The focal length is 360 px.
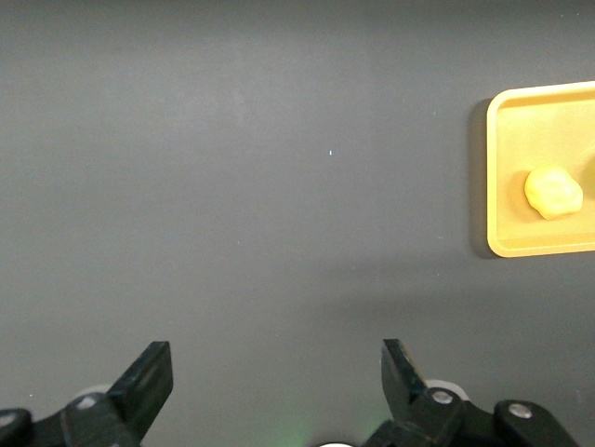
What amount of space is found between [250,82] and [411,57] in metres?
0.259

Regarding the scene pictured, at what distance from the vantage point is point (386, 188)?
0.601 metres

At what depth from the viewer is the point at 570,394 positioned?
2.136 ft

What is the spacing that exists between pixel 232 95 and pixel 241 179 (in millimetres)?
136

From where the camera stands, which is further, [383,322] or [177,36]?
[383,322]

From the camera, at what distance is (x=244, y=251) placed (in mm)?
627

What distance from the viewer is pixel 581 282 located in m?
0.617

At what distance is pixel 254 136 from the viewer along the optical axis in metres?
0.594

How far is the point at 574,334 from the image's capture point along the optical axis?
633 mm

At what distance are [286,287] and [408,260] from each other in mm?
216

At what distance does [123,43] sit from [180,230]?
12.43 inches

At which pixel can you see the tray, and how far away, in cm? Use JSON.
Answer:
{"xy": [502, 244], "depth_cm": 59.6}

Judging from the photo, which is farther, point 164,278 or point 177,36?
point 164,278

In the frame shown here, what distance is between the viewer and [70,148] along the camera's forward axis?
60.7 cm

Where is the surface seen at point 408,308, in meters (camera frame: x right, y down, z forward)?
(0.191, 0.143, 0.635)

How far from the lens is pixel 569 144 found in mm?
577

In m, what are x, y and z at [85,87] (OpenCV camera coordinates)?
(-0.355, -0.232, 0.589)
